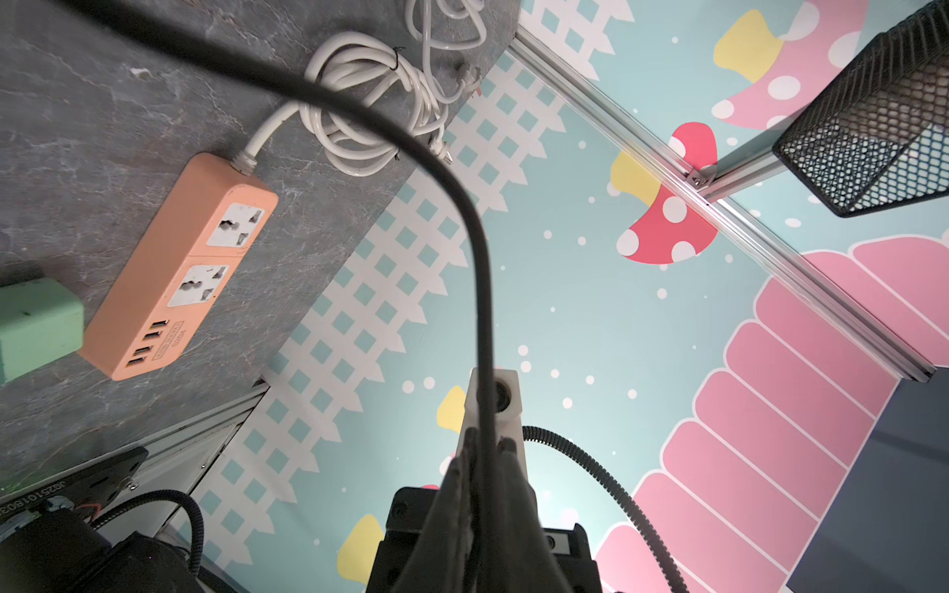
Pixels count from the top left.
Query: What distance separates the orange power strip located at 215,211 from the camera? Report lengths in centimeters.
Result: 21.3
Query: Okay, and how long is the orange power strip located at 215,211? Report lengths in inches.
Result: 6.2
